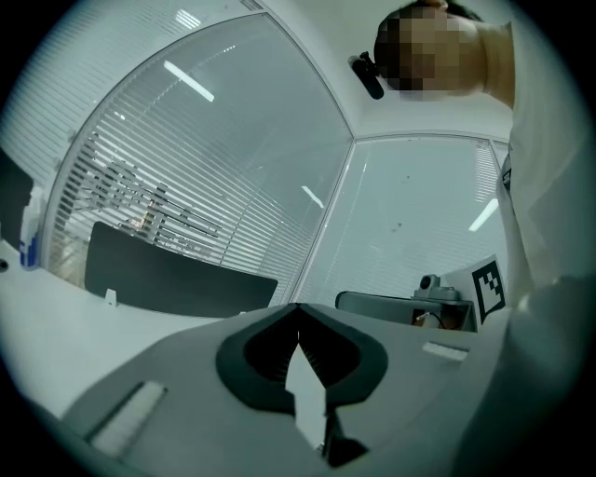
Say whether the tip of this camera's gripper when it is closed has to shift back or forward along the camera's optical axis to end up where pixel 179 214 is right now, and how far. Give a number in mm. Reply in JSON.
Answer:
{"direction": "forward", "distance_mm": 301}

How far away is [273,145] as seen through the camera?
618 mm

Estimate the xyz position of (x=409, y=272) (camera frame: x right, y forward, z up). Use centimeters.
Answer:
(57.3, 60.0, -18.8)

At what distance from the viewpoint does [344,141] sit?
41.37 inches

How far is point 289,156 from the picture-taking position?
703 mm

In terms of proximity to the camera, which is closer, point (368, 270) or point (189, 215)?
point (189, 215)

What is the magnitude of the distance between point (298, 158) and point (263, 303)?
841 millimetres

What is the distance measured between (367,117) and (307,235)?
1453 millimetres

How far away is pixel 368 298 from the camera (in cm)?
11.1

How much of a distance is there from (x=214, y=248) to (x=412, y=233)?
984 millimetres

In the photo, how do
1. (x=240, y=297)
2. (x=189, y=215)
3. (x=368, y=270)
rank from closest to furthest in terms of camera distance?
(x=189, y=215) → (x=240, y=297) → (x=368, y=270)

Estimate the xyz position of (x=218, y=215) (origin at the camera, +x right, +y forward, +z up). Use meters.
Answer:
(-0.319, 0.517, 0.082)

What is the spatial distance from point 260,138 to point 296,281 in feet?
2.884

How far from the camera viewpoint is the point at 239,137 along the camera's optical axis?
0.497m

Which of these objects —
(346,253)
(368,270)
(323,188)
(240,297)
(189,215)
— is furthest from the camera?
(323,188)

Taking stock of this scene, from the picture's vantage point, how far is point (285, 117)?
0.619 metres

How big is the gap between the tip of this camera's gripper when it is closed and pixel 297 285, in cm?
89.1

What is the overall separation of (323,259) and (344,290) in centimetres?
24.6

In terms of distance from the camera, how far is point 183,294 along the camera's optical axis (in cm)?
42.6

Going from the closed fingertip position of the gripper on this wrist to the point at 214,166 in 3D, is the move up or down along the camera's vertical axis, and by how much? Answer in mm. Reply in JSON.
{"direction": "up", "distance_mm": 324}

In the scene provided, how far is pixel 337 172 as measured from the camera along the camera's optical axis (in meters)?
1.061

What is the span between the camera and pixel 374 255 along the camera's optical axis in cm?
74.3

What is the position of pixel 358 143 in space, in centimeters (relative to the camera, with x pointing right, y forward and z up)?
(57.6, 112.1, 87.9)

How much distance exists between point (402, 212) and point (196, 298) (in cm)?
112.8

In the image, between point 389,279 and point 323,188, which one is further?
point 323,188

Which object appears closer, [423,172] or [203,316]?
[203,316]

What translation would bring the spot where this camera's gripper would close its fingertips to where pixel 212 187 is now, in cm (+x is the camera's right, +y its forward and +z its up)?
(-33.7, 36.9, 24.1)
